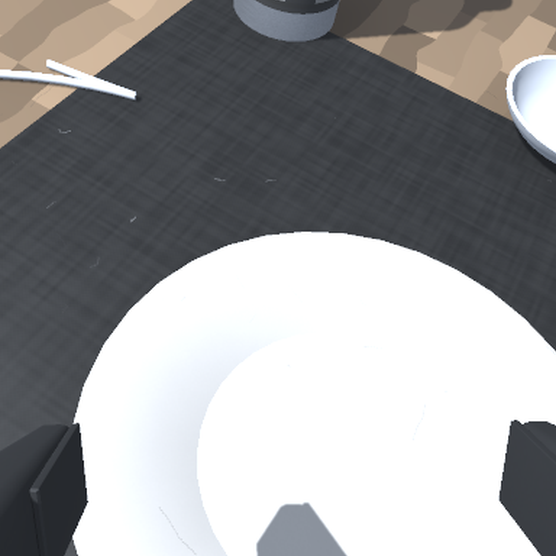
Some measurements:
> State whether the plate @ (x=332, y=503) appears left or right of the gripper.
Right.
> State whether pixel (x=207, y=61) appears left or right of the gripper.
Left.
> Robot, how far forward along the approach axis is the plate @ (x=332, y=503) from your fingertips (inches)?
Approximately 2.4 inches.
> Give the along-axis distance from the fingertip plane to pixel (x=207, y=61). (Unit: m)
Approximately 0.224 meters.
